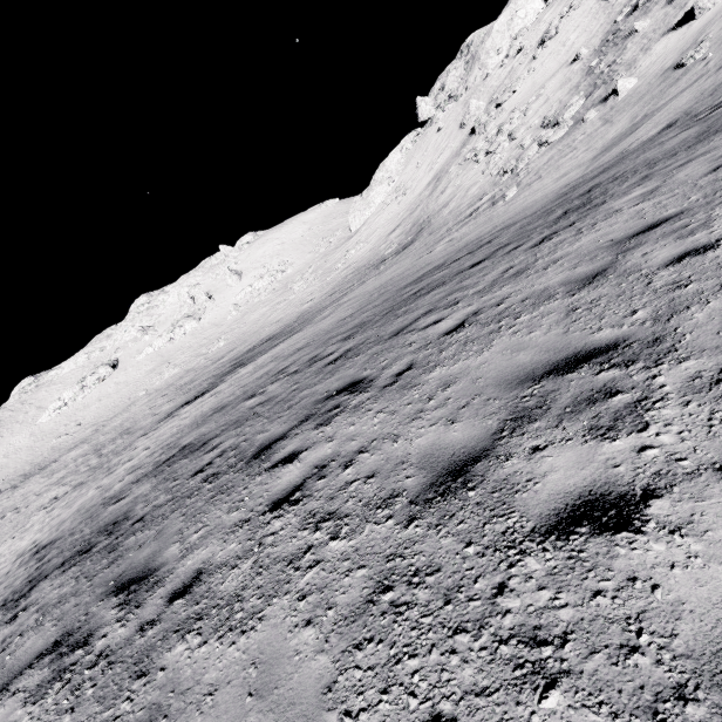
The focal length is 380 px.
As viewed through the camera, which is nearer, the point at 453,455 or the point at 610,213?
the point at 453,455

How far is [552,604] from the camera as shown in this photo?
191cm

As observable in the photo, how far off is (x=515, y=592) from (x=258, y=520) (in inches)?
122

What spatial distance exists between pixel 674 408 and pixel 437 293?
796 centimetres

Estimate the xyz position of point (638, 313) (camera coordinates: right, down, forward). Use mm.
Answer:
(2921, -499, 3961)

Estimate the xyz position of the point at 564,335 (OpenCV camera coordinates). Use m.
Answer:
(2.37, -0.29, 4.38)

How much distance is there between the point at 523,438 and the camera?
314 centimetres

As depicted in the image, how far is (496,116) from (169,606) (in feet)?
136

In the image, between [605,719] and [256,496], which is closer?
[605,719]

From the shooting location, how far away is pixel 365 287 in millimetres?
25457

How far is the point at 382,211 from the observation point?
161 ft

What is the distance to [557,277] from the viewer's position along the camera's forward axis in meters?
6.36

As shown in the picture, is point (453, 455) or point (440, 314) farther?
point (440, 314)

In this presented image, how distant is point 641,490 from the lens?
7.24 ft

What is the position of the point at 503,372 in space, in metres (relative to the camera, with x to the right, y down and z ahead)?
(1.66, 0.13, 4.37)

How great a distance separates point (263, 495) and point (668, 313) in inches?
195

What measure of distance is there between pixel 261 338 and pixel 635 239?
3517 cm

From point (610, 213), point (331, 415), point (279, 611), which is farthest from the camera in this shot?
point (610, 213)

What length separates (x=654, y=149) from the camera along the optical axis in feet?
36.8

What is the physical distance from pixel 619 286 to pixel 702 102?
13463mm

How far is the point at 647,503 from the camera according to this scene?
212cm

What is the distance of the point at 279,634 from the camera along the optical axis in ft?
8.75

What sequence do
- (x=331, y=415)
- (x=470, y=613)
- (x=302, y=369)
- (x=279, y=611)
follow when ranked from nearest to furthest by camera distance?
(x=470, y=613), (x=279, y=611), (x=331, y=415), (x=302, y=369)
